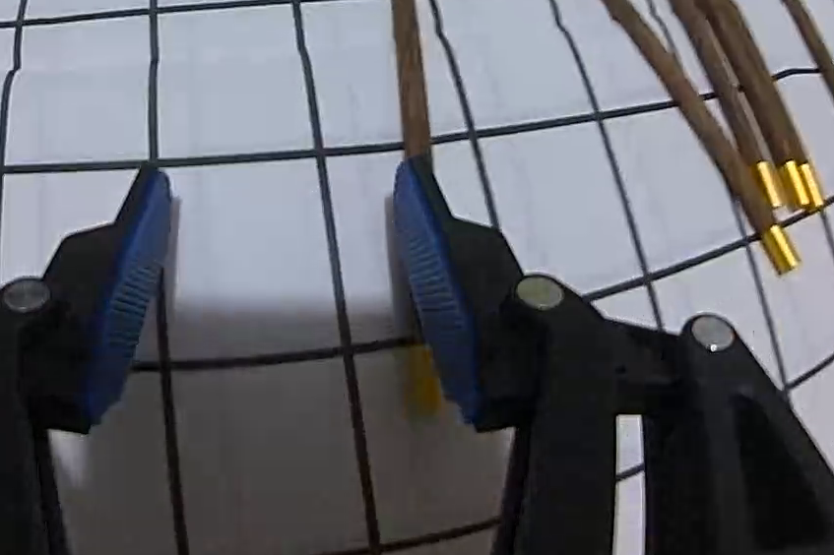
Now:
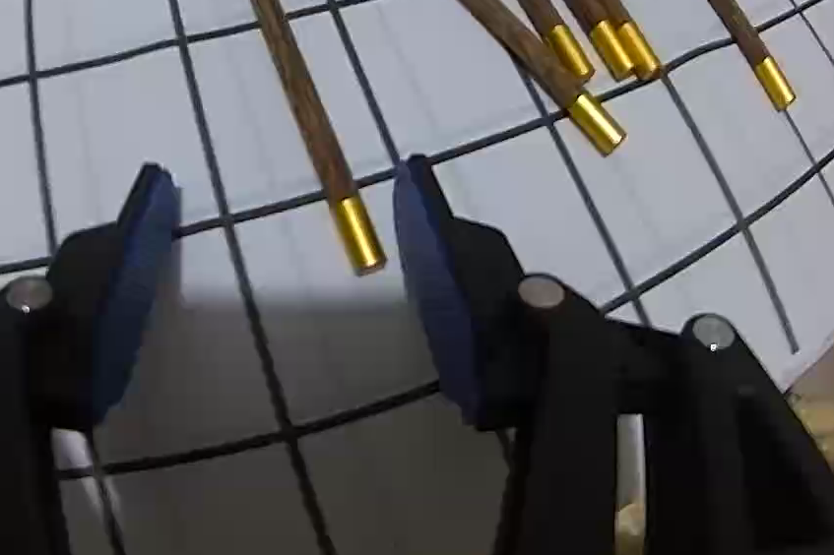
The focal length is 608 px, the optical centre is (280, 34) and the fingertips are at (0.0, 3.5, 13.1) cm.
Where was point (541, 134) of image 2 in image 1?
[738, 253]
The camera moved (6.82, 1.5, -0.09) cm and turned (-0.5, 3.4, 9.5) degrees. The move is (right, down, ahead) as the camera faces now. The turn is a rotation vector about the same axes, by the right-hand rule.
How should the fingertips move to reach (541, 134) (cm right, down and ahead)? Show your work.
Match in image 1: (738, 253)
Lens distortion: too large to triangulate
Depth ≈ 13.6 cm
Right of the camera ≈ 6.3 cm
Down from the camera ≈ 2.4 cm
Offset = (right, down, depth) - fingertips = (6.3, 2.4, 13.6) - (0.0, 3.5, 13.1) = (6.3, -1.1, 0.5) cm
Between the fingers? no
